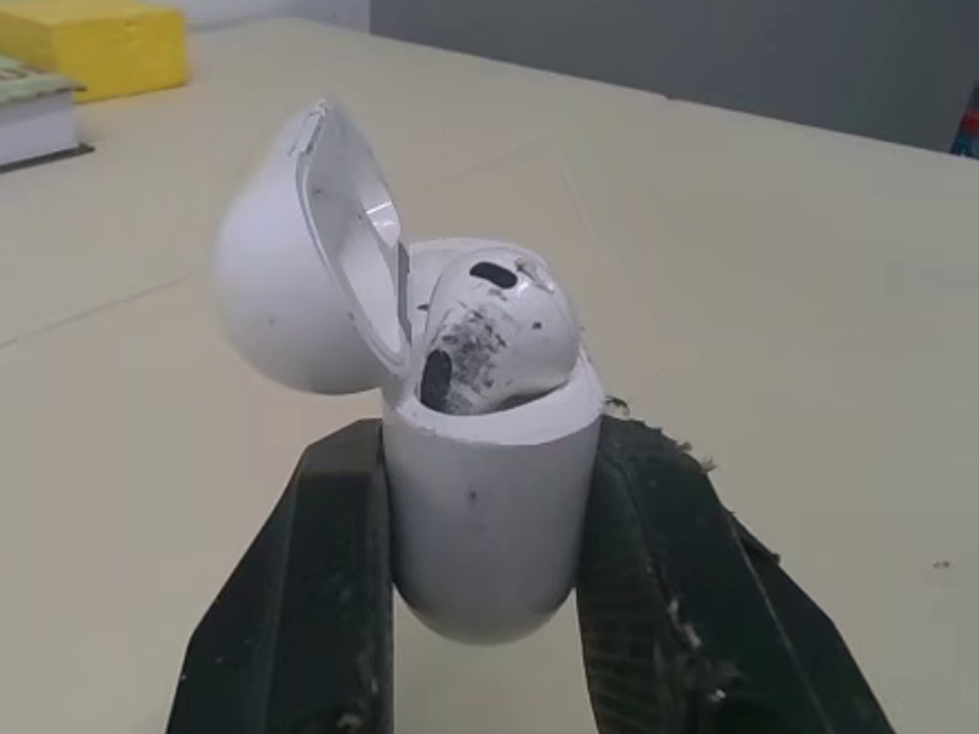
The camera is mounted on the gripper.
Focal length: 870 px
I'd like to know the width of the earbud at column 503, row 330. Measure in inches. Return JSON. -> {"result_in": 0.5}
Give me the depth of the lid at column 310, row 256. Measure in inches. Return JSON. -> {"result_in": 2.8}
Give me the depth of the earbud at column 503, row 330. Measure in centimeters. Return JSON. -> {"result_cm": 7.3}
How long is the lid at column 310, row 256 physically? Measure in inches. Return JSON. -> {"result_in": 1.0}
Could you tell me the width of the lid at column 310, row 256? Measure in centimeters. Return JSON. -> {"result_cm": 1.7}
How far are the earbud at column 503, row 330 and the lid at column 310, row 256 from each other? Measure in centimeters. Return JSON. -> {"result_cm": 1.7}
